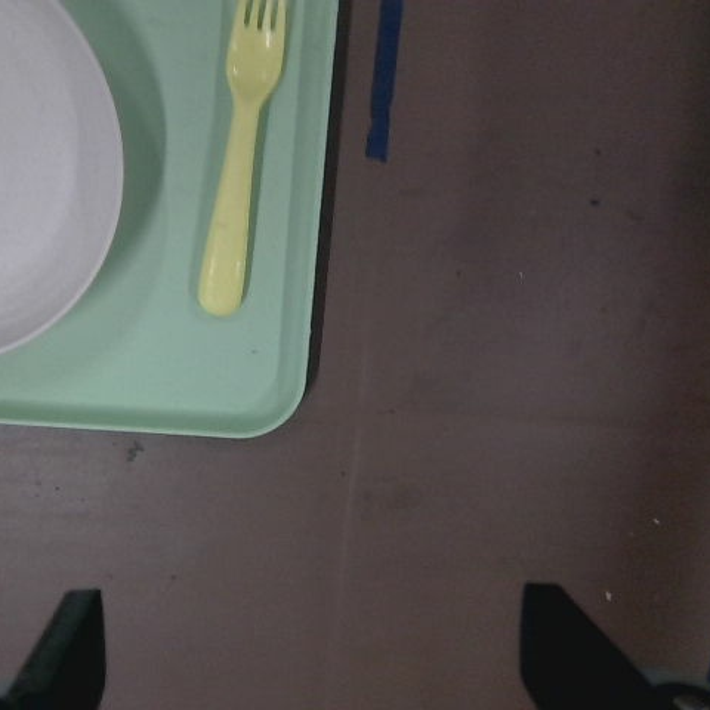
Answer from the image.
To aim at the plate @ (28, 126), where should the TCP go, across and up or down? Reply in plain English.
The move is 0.123 m left and 0.150 m up.

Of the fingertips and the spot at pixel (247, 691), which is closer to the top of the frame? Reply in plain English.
The fingertips are closer to the top edge than the spot at pixel (247, 691).

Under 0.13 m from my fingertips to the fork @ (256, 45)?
No

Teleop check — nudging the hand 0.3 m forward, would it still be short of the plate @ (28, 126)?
No

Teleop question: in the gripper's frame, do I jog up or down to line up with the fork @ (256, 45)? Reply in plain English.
In the end effector's frame, pointing straight at the fork @ (256, 45) requires the gripper to move up.

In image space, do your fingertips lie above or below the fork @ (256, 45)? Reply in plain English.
The fingertips appear below the fork @ (256, 45) in the photo.

